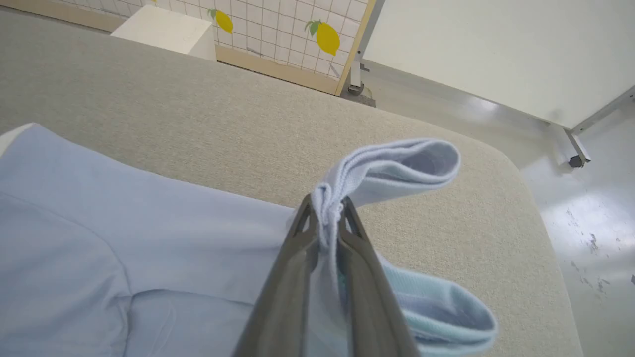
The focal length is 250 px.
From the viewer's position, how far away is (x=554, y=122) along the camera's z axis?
1129 mm

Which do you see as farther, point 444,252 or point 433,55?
point 433,55

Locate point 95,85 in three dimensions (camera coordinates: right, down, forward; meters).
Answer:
(-0.279, -0.116, 0.294)

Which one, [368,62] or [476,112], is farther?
[476,112]

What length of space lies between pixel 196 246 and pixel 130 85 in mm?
240

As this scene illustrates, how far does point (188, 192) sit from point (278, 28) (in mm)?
729

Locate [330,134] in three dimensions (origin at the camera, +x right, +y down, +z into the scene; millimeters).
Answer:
(18, -61, 349)

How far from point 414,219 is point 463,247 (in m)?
0.07

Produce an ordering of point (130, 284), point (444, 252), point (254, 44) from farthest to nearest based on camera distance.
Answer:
1. point (254, 44)
2. point (444, 252)
3. point (130, 284)

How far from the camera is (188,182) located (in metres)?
0.26

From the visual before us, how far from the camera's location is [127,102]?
0.956 feet

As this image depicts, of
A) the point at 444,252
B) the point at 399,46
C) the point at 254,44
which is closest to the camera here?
the point at 444,252

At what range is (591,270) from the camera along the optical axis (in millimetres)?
820

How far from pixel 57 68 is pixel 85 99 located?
0.252 ft

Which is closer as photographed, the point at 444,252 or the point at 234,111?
the point at 444,252

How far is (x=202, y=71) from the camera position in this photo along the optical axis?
0.36 metres

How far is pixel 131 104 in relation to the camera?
0.29 meters

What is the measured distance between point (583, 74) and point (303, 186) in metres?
1.31

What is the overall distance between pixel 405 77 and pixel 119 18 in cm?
112.5

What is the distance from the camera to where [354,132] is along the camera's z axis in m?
0.36

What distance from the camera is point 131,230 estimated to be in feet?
0.71

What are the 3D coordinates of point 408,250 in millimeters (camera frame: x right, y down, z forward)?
(103, 83, 280)

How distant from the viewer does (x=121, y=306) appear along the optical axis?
0.19 meters
